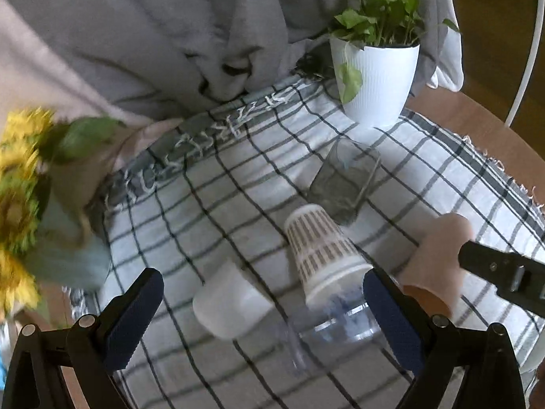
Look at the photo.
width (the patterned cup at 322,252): 6.0 cm.
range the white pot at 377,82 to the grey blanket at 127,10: 34.1 cm.
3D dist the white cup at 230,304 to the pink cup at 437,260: 19.6 cm.
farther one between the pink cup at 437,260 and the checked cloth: The checked cloth.
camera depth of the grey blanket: 19.2 cm.
